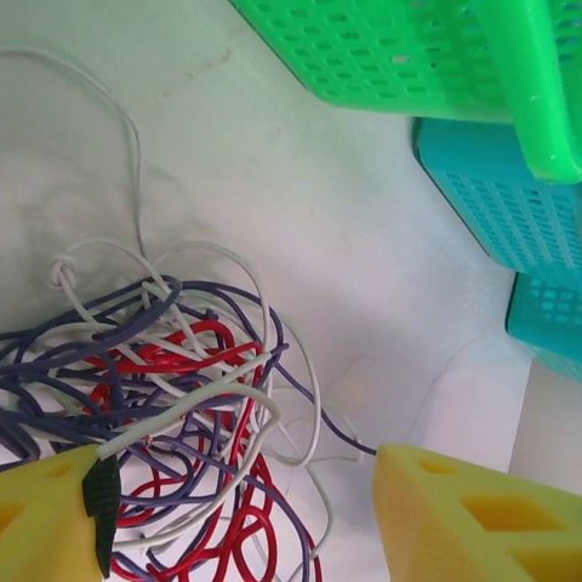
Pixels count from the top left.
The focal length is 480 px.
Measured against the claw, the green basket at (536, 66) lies right.
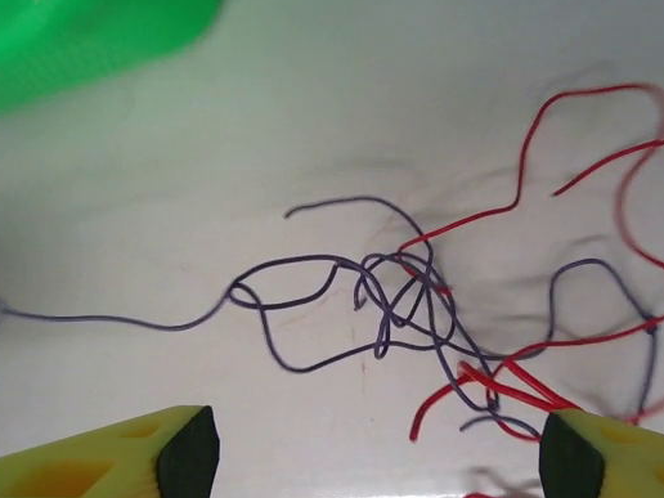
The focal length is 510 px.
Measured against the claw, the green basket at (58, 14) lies left.
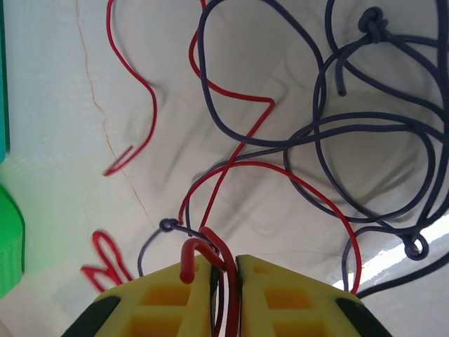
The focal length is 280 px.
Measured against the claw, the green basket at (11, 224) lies left.
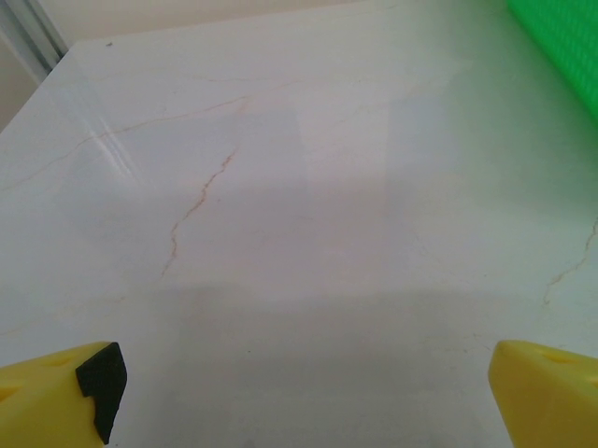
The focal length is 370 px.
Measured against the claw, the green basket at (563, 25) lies right.
